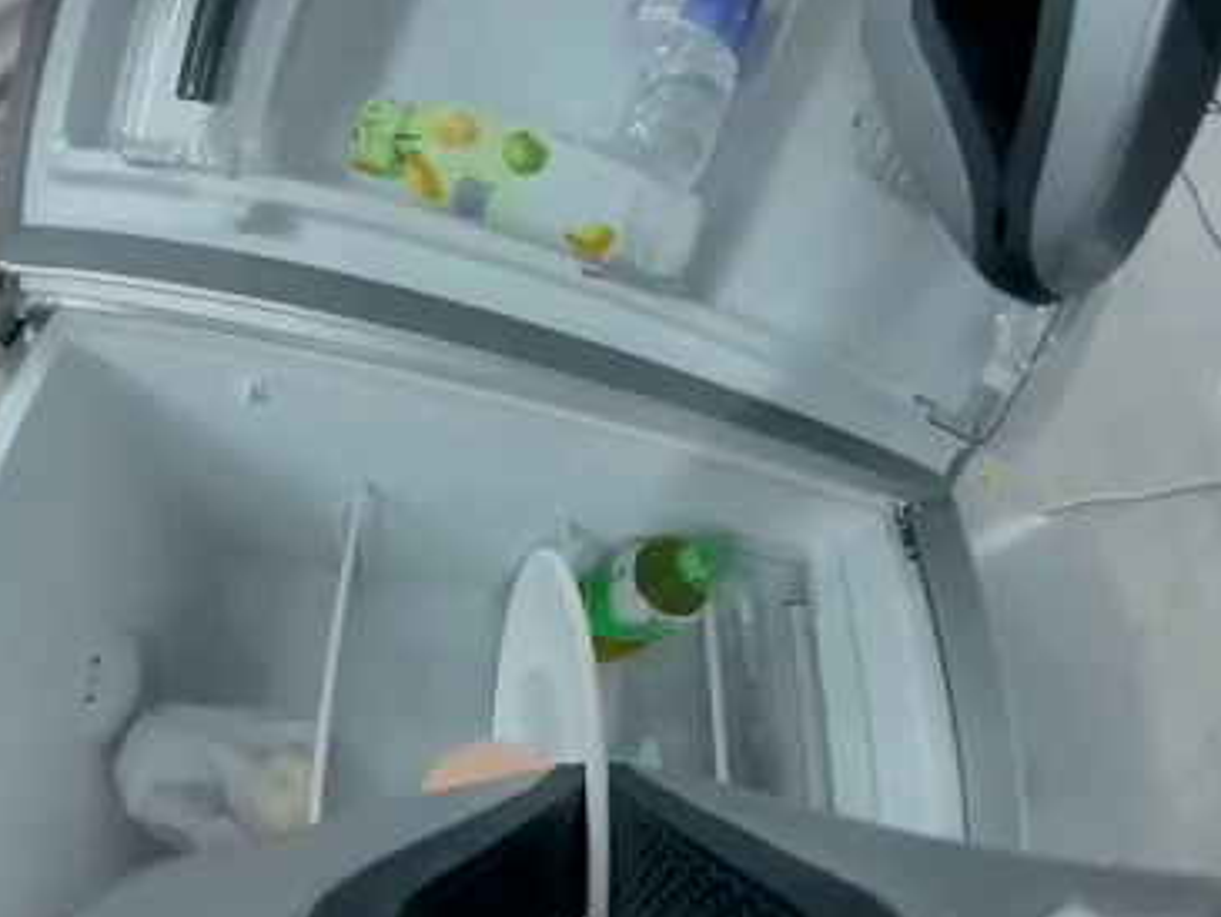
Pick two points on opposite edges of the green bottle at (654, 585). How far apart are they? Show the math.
Real size: about 10.3 cm
Endpoints: (634, 544), (677, 630)
Size in the image = sqrt((677 - 634)^2 + (630 - 544)^2) = 96 px
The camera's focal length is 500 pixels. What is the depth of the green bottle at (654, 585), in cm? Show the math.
Distance = focal length * real size / size in the image = 500 * 10.3 / 96 = 53.6 cm
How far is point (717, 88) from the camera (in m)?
0.19
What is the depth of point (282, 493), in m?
0.46
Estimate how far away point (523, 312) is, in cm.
28.7
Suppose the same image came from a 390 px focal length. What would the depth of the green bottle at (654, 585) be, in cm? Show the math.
Distance = focal length * real size / size in the image = 390 * 10.3 / 96 = 41.8 cm
